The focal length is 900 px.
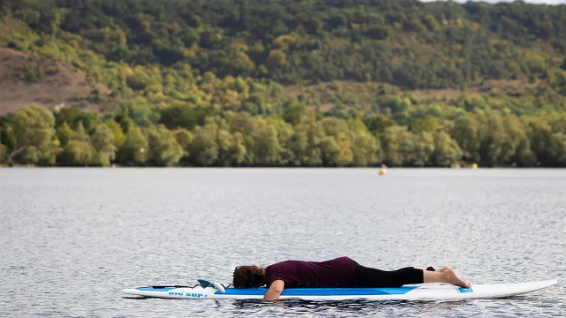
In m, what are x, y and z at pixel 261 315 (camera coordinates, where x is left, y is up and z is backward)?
(0.51, -3.70, -21.27)

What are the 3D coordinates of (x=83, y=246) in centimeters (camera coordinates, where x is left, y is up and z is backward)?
(818, -357, -3697)

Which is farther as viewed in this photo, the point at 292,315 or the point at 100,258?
the point at 100,258

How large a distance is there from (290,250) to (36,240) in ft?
37.6

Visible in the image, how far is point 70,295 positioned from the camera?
78.9 ft

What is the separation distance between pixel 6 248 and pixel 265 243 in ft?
34.6

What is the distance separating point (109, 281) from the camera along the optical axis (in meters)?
26.8

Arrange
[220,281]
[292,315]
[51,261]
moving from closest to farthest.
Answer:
[292,315] → [220,281] → [51,261]

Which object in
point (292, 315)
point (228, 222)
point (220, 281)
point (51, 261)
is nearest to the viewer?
point (292, 315)

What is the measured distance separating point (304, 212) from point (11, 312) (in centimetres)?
4091

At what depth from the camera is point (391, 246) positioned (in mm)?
37344

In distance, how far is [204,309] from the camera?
73.5 feet

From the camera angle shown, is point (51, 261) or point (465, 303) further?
point (51, 261)

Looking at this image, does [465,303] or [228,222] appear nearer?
[465,303]

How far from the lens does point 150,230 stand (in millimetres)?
44719

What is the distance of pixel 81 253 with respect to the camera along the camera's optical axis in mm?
34219

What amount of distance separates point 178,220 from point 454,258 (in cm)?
2313

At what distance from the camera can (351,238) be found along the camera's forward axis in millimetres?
41562

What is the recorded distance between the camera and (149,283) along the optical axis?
26359 mm

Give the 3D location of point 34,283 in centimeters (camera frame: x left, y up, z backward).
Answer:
(720, -361, -2619)

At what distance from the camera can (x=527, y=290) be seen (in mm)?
23891

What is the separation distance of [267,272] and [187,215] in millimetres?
34955

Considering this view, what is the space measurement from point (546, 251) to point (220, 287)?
57.3 ft
